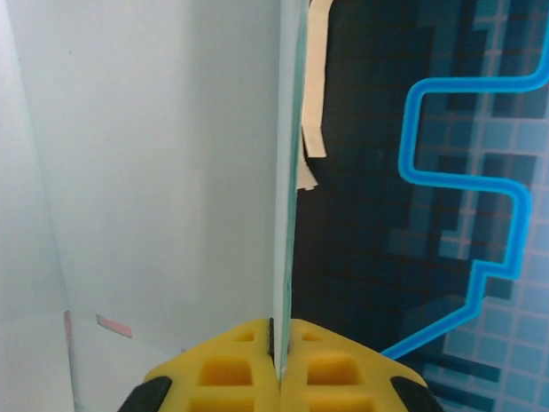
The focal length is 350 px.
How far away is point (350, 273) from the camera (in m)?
0.494

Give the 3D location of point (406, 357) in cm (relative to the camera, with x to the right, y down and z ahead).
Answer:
(18.2, 20.8, 47.3)

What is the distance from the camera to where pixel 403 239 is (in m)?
0.461

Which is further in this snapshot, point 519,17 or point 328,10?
point 328,10

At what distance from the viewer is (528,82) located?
393mm

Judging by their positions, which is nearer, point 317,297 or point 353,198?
point 353,198

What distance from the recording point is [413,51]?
0.436 meters

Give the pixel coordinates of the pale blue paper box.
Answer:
(150, 170)

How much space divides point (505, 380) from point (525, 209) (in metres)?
0.216

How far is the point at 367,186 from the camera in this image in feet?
1.556

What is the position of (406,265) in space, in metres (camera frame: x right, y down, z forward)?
(0.177, 0.080, 0.463)

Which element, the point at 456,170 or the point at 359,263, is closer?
the point at 456,170

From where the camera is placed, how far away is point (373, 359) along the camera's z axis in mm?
68

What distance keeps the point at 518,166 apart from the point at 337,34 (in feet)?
0.928

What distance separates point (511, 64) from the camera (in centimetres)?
39.8

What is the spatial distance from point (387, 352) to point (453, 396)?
96mm

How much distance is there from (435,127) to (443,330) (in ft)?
0.865

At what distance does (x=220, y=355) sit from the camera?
0.071 metres
